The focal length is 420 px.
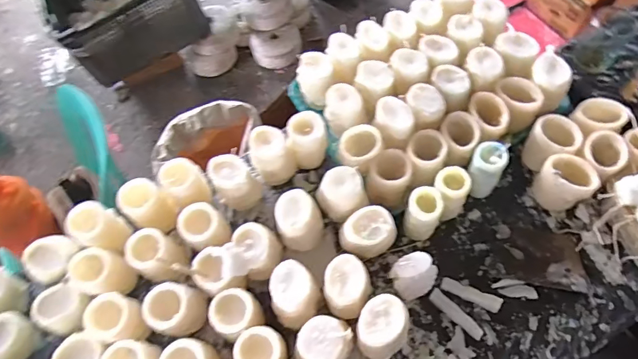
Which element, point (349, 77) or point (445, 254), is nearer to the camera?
point (445, 254)

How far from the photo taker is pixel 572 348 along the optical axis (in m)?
0.618

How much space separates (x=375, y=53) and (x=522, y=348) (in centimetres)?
54.1

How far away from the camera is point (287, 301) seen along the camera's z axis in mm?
583

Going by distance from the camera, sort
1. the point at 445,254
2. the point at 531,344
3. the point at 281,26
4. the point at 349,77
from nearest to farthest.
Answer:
the point at 531,344 < the point at 445,254 < the point at 349,77 < the point at 281,26

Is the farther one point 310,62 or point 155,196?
point 310,62

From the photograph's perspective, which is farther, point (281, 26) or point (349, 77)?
point (281, 26)

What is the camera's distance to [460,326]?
644 mm

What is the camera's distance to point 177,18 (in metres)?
1.550

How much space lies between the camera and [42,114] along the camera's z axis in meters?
1.739

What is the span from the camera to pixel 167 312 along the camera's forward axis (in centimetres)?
59.5

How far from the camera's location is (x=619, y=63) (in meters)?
0.767

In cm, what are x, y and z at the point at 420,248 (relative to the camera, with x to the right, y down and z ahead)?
(17.0, 11.4, 70.7)

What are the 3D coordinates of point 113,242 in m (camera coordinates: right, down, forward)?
(-0.325, 0.099, 0.671)

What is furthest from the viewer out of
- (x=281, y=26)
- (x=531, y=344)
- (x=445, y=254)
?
(x=281, y=26)

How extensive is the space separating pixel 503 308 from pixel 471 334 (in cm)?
6.6

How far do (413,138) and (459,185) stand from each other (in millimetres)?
116

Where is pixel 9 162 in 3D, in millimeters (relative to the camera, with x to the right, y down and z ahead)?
(-1203, -66, 1645)

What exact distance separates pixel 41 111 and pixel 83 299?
143.4 centimetres

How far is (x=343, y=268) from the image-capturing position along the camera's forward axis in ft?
1.943

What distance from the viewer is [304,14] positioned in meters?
1.819

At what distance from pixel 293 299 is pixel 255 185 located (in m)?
0.208

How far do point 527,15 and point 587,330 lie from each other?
1513 millimetres
